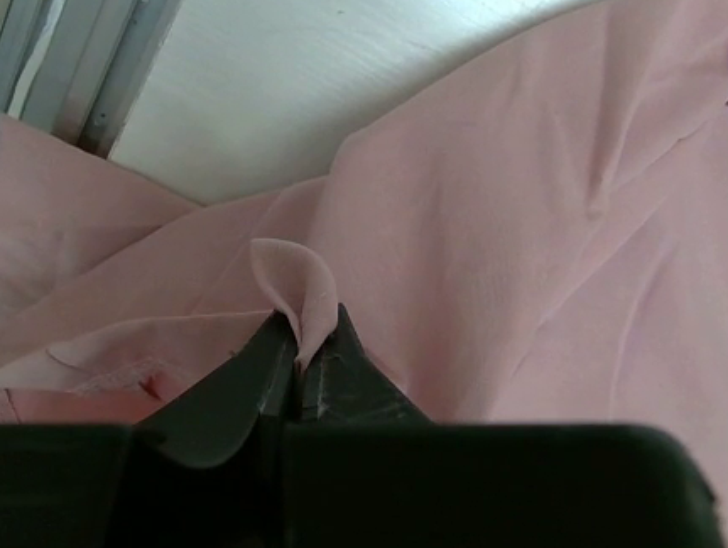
From this vantage point, how far off is the aluminium rail at [103, 16]? Give it in inches.
9.3

Guess how far the pink fabric at [568, 219] is from the lens. Give it in inches.
8.1

Tell me how far into the scene pixel [625, 239] sits, measured from the camera. Give it in inches.
8.9

Give an estimate of the distance between the aluminium rail at [103, 16] and pixel [147, 257]. Give it in inches.
3.6

Give the 3D distance separating the pink fabric at [568, 219] and pixel [168, 411]. Give it in inches.
6.1

